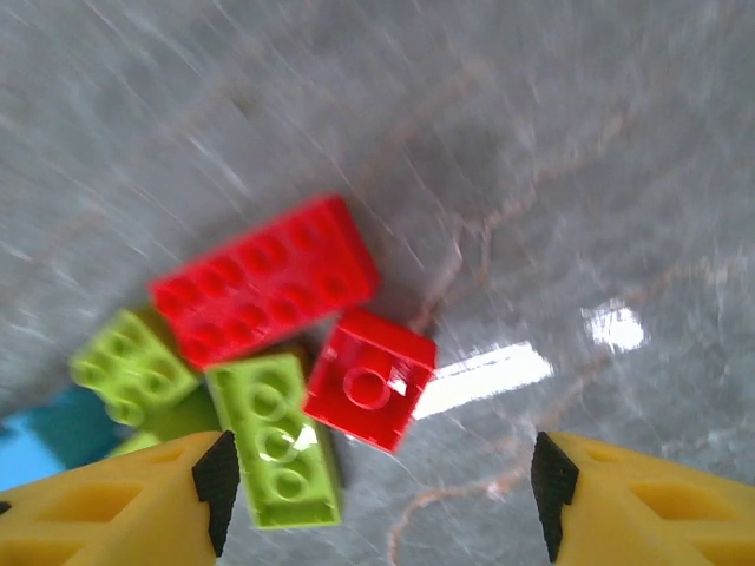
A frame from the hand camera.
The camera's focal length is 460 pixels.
**gripper axis vs the long red brick seen at (263, 283): inside 5 centimetres?**
Yes.

**Give me the fingertip distance to the small upturned red brick seen at (369, 380). In cm, please.**
4.6

**Forward distance along the gripper's pointing direction, fingertips to the lime brick seen at (275, 440)? In cm, please.**
4.9

**If I wanted my jaws lined up with the lime brick seen at (275, 440), how far would I slide sideways? In cm, please. Positive means right.**
-3.7

**Along the direction of approach, how far does the long red brick seen at (263, 283) lie ahead of the tips? In cm, please.**
5.3

